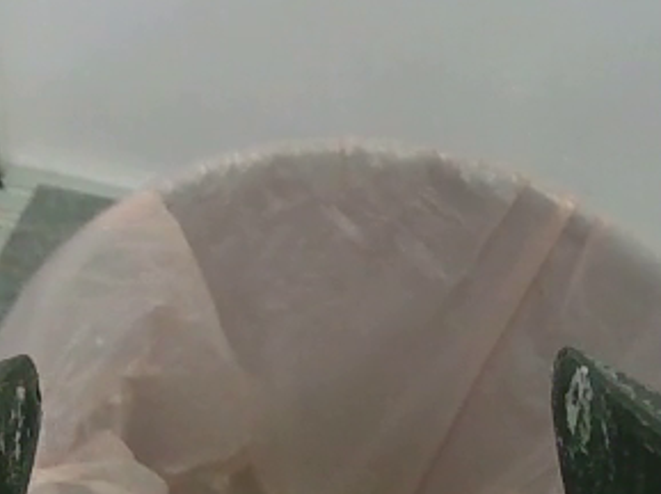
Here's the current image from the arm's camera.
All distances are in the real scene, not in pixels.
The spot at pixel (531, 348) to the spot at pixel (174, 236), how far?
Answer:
16.6 cm
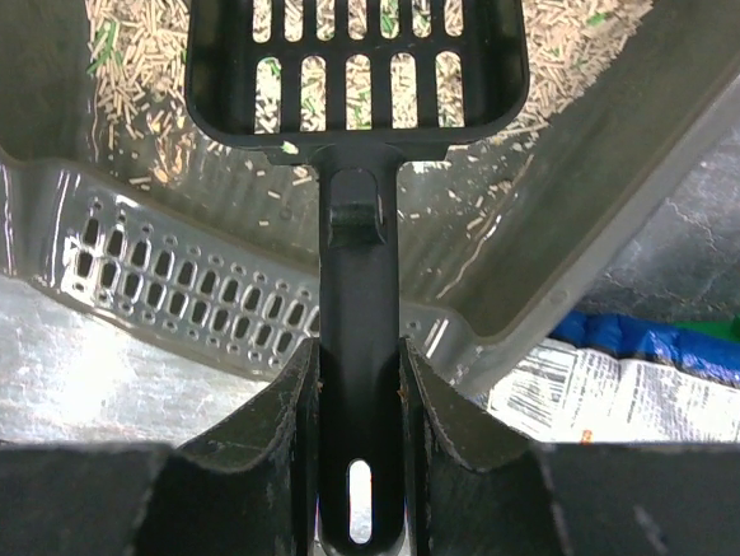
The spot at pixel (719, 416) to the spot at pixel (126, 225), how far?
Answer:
29.0 cm
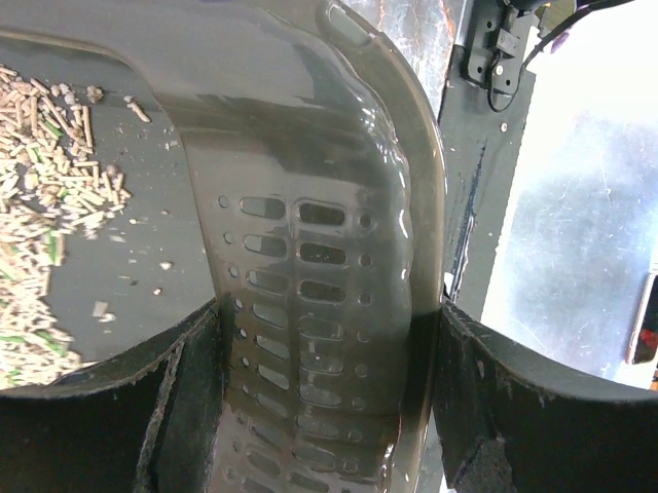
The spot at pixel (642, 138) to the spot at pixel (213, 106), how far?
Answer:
63.0 cm
